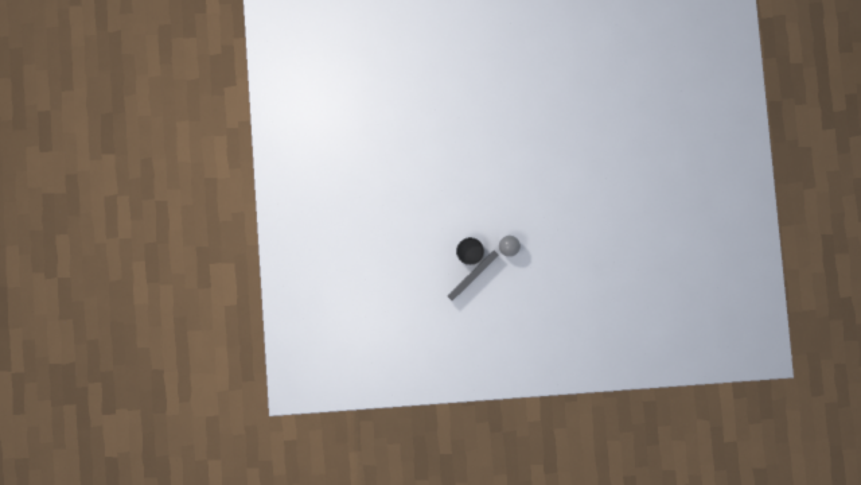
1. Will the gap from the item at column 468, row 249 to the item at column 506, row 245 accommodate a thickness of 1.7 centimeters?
yes
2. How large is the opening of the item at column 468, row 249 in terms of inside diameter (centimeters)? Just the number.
4.7
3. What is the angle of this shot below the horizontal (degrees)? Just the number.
88
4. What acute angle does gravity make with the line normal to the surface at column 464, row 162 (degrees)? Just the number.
0
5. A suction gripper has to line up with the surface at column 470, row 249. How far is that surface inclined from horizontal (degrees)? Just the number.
1
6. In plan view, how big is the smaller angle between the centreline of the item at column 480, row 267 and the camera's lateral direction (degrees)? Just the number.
44
